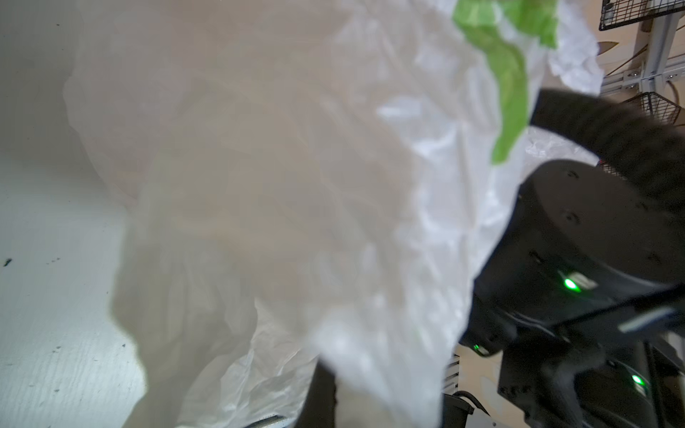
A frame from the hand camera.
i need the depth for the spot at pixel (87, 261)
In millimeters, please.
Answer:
193 mm
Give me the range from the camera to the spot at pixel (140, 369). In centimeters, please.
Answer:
21.3 cm
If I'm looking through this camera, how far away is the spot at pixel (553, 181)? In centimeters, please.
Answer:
10.2 cm
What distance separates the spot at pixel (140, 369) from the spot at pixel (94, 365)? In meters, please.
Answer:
0.032 m
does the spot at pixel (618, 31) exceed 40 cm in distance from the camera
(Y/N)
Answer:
Y
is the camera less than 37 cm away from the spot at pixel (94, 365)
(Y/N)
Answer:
Y
